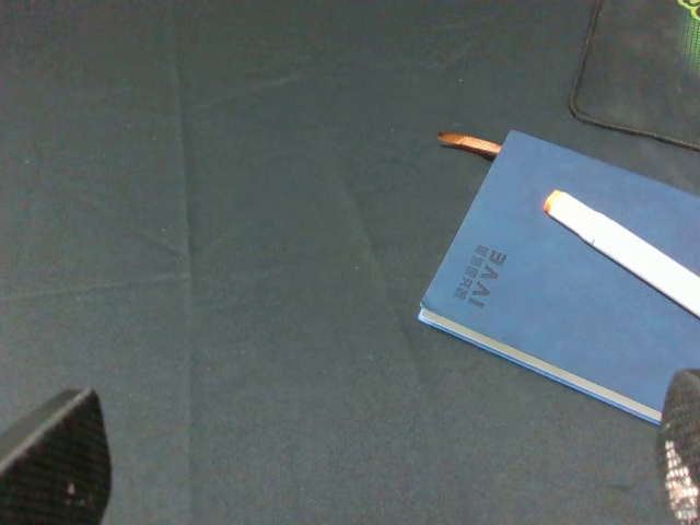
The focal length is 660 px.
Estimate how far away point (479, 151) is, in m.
0.452
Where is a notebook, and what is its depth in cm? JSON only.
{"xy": [518, 287], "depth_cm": 38.3}
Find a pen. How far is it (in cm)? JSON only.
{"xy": [598, 230], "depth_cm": 39.1}
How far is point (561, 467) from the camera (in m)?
0.348
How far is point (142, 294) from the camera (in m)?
0.401
